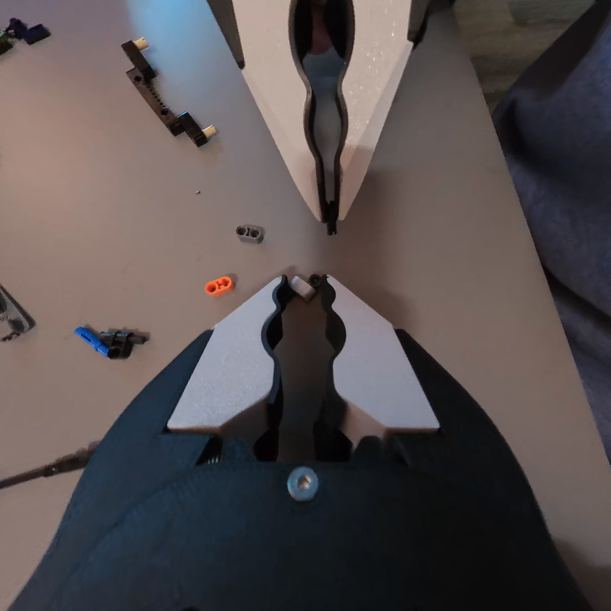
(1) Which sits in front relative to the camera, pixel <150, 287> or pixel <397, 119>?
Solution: pixel <150, 287>
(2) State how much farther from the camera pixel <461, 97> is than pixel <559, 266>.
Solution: 3.0cm
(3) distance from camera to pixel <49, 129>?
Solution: 16.9cm
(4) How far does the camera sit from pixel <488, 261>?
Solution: 16.2cm
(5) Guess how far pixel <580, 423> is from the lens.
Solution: 14.5cm
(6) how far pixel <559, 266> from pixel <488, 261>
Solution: 3.8cm
